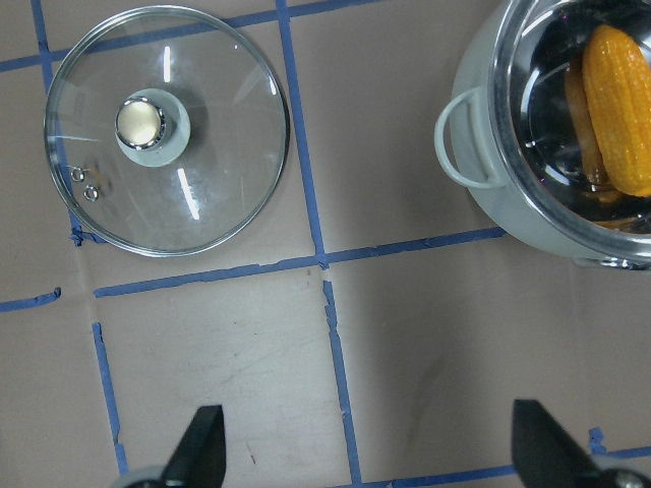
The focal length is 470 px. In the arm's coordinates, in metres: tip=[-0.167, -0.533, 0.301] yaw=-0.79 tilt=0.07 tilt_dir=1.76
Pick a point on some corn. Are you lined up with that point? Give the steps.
Corn: at (615, 68)
Going straight down, the gripper lands at: (358, 283)
Gap right in the picture ≈ 0.194 m
Gap up in the picture ≈ 0.176 m
Picture right, in the arm's axes = (cos(yaw), sin(yaw)) = (cos(-0.79), sin(-0.79)) = (0.704, -0.710)
Picture up, in the arm's axes = (-sin(yaw), cos(yaw)) = (0.710, 0.704)
Move = gap right × picture right + gap up × picture up = 0.194 × (0.704, -0.710) + 0.176 × (0.710, 0.704) = (0.262, -0.014) m
New position = tip + move = (-0.167, -0.533) + (0.262, -0.014) = (0.095, -0.547) m
Distance to move = √(0.262² + (-0.014)²) = 0.262 m
Lined up (within 0.02 m)? 0.262 ≥ 0.02, so no
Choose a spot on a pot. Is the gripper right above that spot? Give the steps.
Pot: at (516, 151)
Going straight down, the gripper lands at: (358, 283)
Gap right in the picture ≈ 0.105 m
Gap up in the picture ≈ 0.109 m
Picture right, in the arm's axes = (cos(yaw), sin(yaw)) = (cos(-0.79), sin(-0.79)) = (0.704, -0.710)
Picture up, in the arm's axes = (-sin(yaw), cos(yaw)) = (0.710, 0.704)
Move = gap right × picture right + gap up × picture up = 0.105 × (0.704, -0.710) + 0.109 × (0.710, 0.704) = (0.151, 0.002) m
New position = tip + move = (-0.167, -0.533) + (0.151, 0.002) = (-0.016, -0.531) m
Distance to move = √(0.151² + 0.002²) = 0.151 m
Lined up (within 0.02 m)? 0.151 ≥ 0.02, so no
